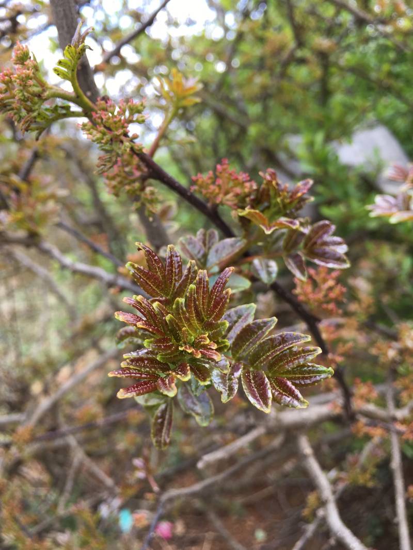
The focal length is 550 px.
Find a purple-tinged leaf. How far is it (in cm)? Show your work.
Pixel: (274, 347)
Endpoints: (249, 361), (306, 334)
Span in pixels = sqrt((306 - 249)**2 + (361 - 334)**2) = 63 px
Real span ~ 2.5 cm
Depth = focal length * real span / span in pixels = 550 * 2.5 / 63 = 21.8 cm
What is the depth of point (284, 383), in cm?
21.0
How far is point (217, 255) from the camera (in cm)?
24.1
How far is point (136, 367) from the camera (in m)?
0.204
